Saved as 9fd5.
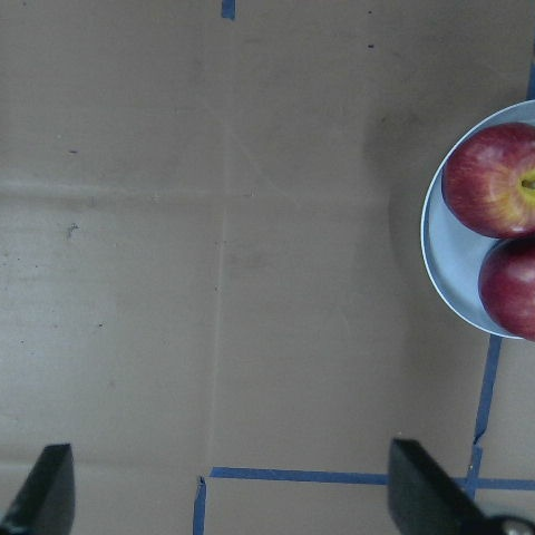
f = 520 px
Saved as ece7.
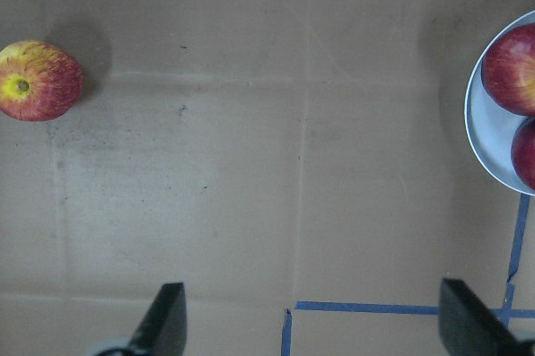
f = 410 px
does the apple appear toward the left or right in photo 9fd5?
right
